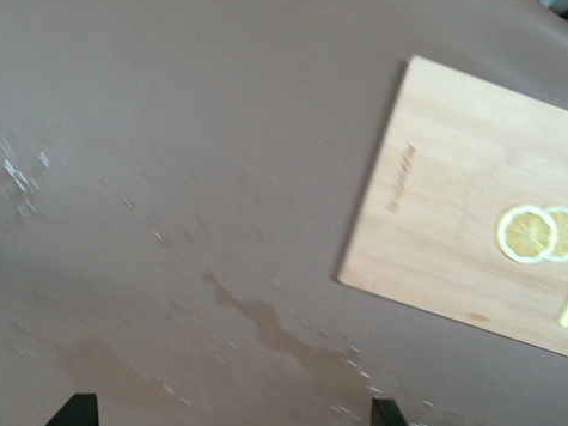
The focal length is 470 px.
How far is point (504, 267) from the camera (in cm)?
47.8
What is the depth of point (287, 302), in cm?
47.7
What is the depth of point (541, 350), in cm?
49.3
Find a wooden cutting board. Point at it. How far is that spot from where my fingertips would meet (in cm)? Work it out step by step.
Where the fingertips would meet: pixel (235, 423), depth ~ 16.4 cm
Wooden cutting board: pixel (474, 150), depth ~ 47.0 cm
Forward = object depth - fingertip depth = 47.0 - 16.4 = 30.6 cm
Right of the fingertips ~ 22.4 cm
Down from the fingertips ~ -16.2 cm
Straight-line distance = sqrt(forward**2 + right**2 + down**2) = sqrt(30.6**2 + 22.4**2 + (-16.2)**2) = 41.2 cm
